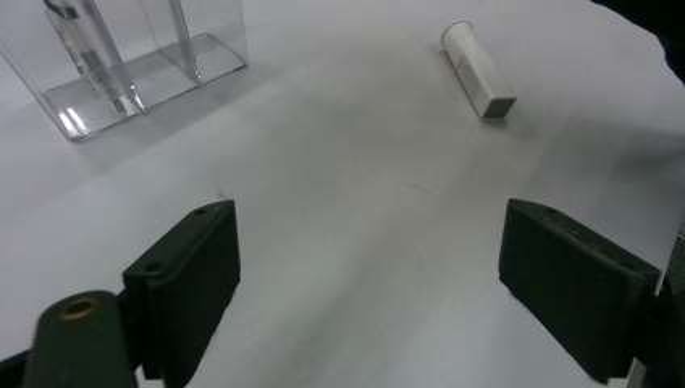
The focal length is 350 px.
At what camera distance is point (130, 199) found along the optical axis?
7.19 inches

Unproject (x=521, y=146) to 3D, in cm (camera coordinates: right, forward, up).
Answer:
(12.1, 23.6, 3.2)

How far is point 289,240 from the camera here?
0.177 metres

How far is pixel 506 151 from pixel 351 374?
0.172 meters

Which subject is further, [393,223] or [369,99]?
[369,99]

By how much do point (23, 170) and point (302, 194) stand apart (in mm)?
151

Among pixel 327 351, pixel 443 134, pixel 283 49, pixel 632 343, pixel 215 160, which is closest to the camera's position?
pixel 632 343

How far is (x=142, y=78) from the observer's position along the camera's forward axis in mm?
204

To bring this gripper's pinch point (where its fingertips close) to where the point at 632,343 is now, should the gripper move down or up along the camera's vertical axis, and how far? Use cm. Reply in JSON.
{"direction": "down", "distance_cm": 2.1}

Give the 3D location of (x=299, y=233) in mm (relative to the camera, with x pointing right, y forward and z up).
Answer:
(-22, 181, -20)

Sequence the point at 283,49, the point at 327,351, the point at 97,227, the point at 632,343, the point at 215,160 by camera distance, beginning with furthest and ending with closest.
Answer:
the point at 283,49 > the point at 215,160 > the point at 97,227 > the point at 327,351 > the point at 632,343

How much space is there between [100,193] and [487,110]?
0.240 meters

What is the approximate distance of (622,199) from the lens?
21.6 centimetres

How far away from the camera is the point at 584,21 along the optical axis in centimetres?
36.0

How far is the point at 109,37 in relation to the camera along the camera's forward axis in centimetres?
17.8

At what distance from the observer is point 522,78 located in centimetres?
28.5

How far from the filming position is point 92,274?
0.157 meters

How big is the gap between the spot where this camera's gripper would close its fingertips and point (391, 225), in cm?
7.7

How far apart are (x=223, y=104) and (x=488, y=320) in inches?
7.96

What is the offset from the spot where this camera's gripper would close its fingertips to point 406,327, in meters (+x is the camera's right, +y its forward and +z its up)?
(0.019, 0.043, -0.052)

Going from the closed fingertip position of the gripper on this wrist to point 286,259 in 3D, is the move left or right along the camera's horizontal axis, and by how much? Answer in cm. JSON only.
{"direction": "left", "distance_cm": 3.7}

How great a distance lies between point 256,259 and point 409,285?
7.5 centimetres

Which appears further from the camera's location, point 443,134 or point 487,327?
point 443,134

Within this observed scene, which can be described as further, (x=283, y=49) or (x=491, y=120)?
(x=283, y=49)

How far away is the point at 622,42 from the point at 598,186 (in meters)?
0.217

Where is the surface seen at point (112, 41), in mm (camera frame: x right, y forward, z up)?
(-119, 180, 79)

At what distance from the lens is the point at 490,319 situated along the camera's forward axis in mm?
162
